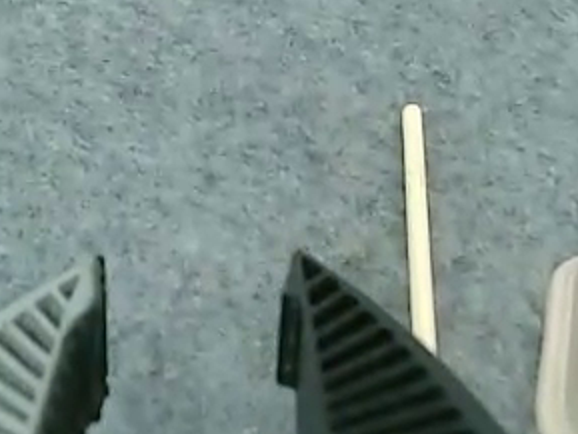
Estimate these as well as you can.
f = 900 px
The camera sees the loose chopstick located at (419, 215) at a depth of 26.0 centimeters.
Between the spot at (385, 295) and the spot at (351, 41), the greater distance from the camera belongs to the spot at (351, 41).
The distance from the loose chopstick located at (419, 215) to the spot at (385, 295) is 2.8 centimeters.
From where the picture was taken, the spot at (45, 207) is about 22.5 centimeters away.
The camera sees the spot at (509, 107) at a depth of 30.0 centimeters.
